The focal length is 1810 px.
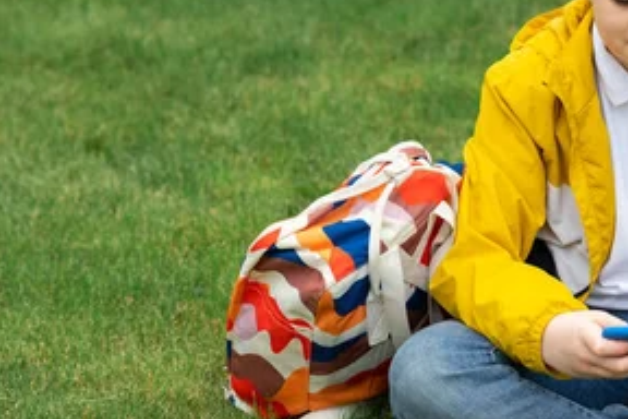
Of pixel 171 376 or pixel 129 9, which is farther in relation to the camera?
pixel 129 9

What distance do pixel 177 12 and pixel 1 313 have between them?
9.33 feet

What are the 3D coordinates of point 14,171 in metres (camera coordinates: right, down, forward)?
(-0.97, -0.12, 5.87)

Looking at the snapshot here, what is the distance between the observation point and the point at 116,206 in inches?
219

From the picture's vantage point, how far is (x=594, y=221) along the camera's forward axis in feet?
12.2

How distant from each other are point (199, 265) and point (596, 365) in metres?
1.88

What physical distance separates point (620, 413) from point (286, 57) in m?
3.37

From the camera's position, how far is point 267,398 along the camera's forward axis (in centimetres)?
412

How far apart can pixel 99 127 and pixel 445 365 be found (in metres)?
2.85

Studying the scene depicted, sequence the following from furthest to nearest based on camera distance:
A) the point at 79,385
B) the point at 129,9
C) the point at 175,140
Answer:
the point at 129,9, the point at 175,140, the point at 79,385

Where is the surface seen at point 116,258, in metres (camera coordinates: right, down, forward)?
(-0.56, 0.14, 5.13)

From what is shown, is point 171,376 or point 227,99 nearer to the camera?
point 171,376

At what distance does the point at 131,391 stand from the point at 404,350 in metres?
0.84

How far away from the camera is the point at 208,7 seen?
24.5ft

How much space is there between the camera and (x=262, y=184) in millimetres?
5696

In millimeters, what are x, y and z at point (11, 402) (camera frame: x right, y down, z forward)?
(-709, 453, 4277)

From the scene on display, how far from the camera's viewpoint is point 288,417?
4.14 metres

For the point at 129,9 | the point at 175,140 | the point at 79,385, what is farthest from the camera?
the point at 129,9

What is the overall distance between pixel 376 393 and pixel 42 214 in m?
1.69

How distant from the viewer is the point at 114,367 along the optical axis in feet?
14.6

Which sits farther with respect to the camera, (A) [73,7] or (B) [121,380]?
(A) [73,7]

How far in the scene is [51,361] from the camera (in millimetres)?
4514

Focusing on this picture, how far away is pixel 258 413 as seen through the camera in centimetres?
416
